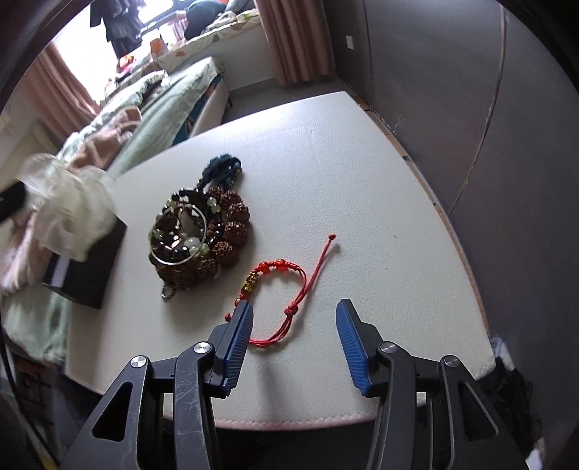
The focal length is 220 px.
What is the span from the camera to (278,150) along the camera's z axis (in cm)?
21.8

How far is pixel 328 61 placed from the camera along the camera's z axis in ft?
3.748

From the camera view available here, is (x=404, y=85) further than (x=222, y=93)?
No

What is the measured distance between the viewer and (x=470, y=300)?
0.102m

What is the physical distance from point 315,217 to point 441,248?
0.309ft

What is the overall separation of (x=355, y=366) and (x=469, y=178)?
0.612m

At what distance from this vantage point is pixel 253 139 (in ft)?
0.802

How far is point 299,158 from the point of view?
0.203 metres

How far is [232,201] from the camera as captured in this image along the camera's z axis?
0.176 metres

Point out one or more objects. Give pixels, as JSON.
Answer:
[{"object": "red cord bracelet", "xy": [285, 289]}, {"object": "open black box", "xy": [90, 267]}, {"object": "pouch", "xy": [68, 202]}]

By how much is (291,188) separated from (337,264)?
8.2 cm

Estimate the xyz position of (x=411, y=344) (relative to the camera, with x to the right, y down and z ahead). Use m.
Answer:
(0.066, 0.053, 0.103)

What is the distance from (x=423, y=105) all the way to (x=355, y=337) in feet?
2.531

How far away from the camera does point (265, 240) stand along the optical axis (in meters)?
0.165

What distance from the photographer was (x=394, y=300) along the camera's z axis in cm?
11.9

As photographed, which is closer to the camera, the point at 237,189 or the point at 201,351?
the point at 201,351

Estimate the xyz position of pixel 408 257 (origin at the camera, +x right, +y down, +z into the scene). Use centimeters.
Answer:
(7.3, 0.5, 12.9)

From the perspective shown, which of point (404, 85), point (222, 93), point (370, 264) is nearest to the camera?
point (370, 264)
